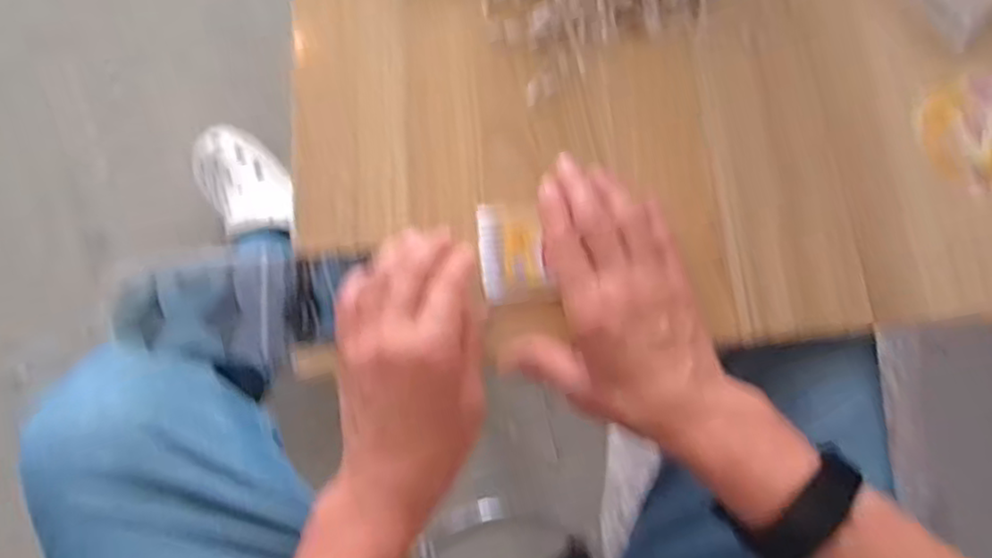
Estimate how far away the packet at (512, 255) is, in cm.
45.2
